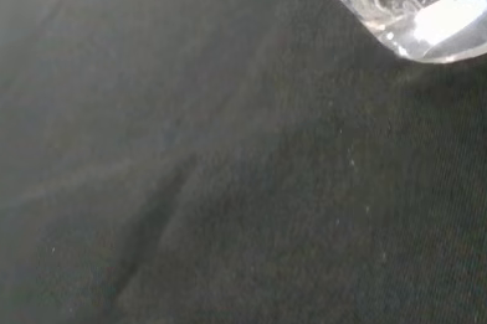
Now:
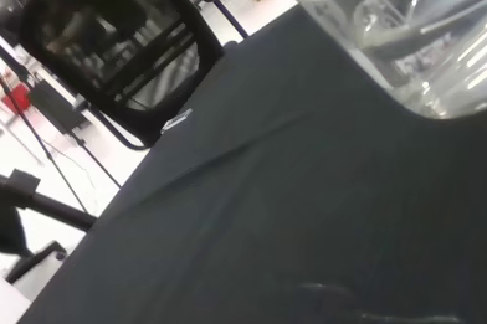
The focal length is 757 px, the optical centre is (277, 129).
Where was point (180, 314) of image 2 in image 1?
[83, 4]
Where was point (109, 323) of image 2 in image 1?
[25, 27]
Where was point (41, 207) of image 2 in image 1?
out of view
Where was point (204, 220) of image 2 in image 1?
out of view
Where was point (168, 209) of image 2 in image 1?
out of view
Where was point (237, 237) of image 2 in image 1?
out of view
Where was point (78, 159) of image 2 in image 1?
out of view
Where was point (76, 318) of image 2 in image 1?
out of view
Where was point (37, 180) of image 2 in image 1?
out of view
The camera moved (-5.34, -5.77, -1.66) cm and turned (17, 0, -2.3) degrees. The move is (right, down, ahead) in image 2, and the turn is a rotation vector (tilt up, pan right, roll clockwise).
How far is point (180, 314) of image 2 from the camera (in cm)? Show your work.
Same point in image 1: (83, 4)
Lens distortion: small
With the camera's turn undone = (83, 4) rotated by (-17, 0, 2.3) degrees = (85, 223)
Parallax in x = 85 - 180 = -95 px
Pixels from centre = 85 - 277 = -192 px
Depth = (focal length * move right - pixels from centre * move ahead) / parallax = (757 * (-5.34) - (-192) * (-1.66)) / (-95) = (-4042.38 - 318.72) / (-95) = -4361.1 / (-95) = 45.9 cm
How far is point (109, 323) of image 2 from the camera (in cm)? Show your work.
Same point in image 1: (25, 27)
Lens distortion: small
With the camera's turn undone = (25, 27) rotated by (-17, 0, 2.3) degrees = (24, 243)
Parallax in x = 24 - 109 = -85 px
Pixels from centre = 24 - 277 = -253 px
Depth = (focal length * move right - pixels from centre * move ahead) / parallax = (757 * (-5.34) - (-253) * (-1.66)) / (-85) = (-4042.38 - 419.98) / (-85) = -4462.36 / (-85) = 52.5 cm
